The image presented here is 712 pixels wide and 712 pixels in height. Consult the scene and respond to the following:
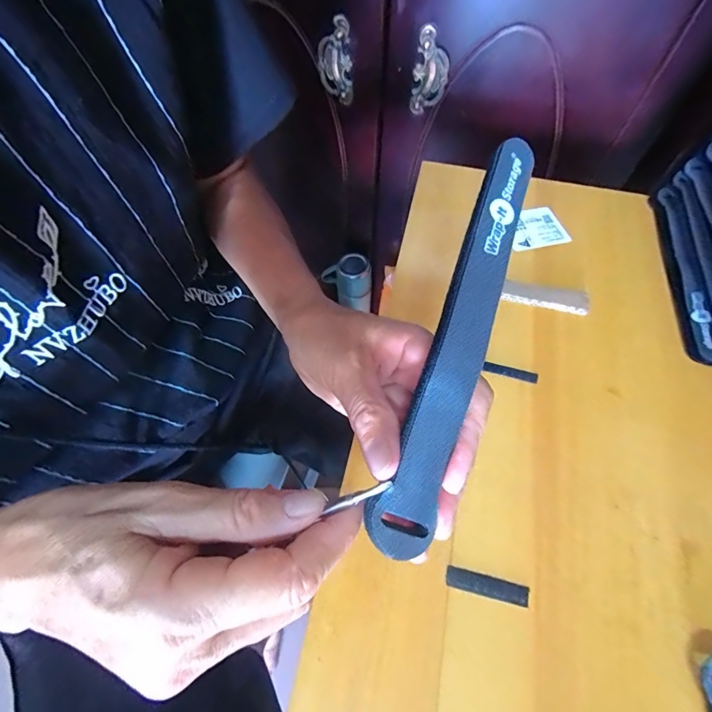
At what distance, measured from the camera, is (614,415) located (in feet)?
0.917

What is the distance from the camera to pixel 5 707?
96.6 cm

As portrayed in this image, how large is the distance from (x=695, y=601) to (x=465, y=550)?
0.427 feet

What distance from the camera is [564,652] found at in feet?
0.678

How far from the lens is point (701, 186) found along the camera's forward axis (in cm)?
34.1

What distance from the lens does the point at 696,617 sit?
21.6 centimetres

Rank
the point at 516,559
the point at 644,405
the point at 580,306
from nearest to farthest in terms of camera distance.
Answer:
the point at 516,559 → the point at 644,405 → the point at 580,306

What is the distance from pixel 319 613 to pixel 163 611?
0.417ft

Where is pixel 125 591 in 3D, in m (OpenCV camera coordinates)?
(-0.073, 0.074, 0.121)

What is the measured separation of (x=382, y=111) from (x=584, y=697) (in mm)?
589

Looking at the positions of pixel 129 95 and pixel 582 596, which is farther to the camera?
pixel 582 596

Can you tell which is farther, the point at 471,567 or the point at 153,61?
the point at 471,567

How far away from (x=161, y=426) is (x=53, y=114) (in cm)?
19.9

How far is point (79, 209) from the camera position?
186 mm

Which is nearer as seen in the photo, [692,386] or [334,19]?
[692,386]

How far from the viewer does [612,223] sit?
388 millimetres

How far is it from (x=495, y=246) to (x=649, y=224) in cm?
31.6

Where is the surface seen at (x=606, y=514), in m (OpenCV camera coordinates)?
(0.161, 0.102, 0.245)

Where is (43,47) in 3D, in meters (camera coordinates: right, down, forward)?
(-0.125, -0.123, 0.153)

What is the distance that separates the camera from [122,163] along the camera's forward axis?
19.5 cm

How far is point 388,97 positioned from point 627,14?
0.252 metres

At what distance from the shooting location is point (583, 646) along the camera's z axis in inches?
8.21

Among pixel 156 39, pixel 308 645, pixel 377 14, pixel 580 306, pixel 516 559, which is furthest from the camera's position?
pixel 377 14
